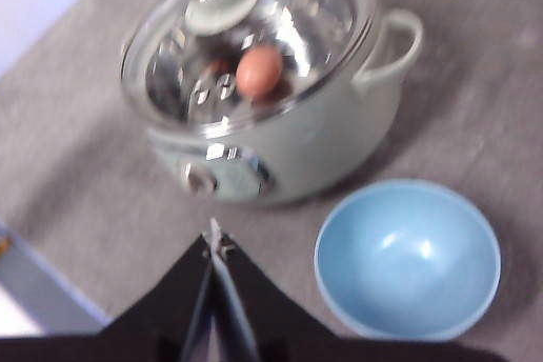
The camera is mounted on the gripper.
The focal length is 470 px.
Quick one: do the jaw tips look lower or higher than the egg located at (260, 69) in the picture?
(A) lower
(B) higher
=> A
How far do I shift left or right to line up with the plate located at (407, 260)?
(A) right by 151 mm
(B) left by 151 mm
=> A
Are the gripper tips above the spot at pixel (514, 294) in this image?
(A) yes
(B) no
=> A
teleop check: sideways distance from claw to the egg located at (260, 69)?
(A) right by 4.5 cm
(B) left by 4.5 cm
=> A
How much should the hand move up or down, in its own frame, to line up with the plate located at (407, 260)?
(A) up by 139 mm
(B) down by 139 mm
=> B
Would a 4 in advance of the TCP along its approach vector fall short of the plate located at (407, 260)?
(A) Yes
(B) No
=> A
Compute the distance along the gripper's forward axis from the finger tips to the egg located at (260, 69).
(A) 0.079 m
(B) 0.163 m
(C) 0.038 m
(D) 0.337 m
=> D
